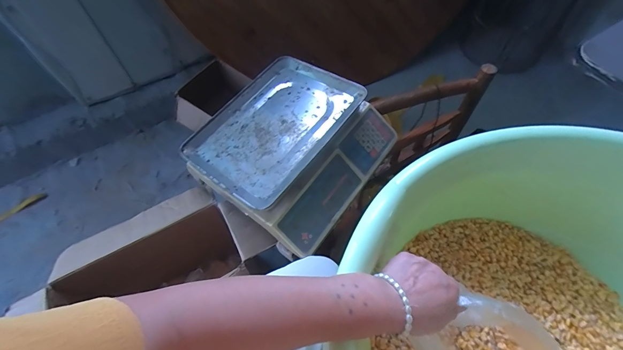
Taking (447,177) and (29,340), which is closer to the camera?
(29,340)

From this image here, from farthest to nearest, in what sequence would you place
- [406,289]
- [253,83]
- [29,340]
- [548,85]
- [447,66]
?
[447,66] > [548,85] > [253,83] > [406,289] > [29,340]

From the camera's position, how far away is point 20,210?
3.802 ft

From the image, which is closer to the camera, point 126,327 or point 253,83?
point 126,327

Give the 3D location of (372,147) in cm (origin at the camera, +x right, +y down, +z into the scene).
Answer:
(12.9, -5.8, 63.0)

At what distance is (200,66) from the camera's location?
1231mm

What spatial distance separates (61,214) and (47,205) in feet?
0.255

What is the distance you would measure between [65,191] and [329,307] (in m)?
1.374

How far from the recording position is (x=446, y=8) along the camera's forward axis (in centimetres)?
123.3

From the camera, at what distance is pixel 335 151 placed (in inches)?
22.82

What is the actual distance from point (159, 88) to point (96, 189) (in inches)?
19.17

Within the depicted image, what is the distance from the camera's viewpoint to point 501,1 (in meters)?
1.173

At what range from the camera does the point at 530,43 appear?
3.955 feet

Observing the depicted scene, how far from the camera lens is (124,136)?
132.0 centimetres

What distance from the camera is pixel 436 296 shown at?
1.045 ft

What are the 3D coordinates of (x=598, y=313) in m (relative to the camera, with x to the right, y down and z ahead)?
(0.448, 0.217, 0.465)

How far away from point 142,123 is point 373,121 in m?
1.119

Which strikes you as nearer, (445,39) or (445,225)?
(445,225)

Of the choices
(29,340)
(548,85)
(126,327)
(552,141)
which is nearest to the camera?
(29,340)

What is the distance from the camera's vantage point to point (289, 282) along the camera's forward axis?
0.947ft

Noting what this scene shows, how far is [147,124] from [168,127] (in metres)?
0.086

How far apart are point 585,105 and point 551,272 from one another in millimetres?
920

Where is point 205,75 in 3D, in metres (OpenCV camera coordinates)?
(-0.401, -0.377, 1.132)
